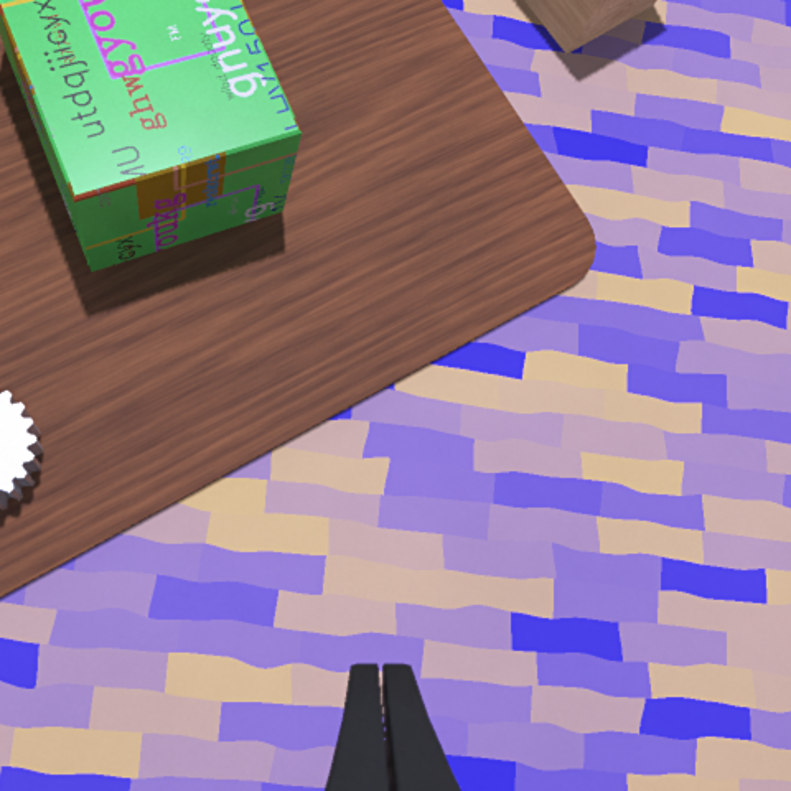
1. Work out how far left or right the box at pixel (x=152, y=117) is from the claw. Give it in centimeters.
Left: 5.1 centimeters
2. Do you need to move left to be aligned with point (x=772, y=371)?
No
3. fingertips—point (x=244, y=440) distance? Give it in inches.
4.4 inches
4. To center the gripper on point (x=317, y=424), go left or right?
Left
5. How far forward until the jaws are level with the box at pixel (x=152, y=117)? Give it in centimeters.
11.6 centimeters
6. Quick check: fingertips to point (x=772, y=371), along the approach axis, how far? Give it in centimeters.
14.5 centimeters
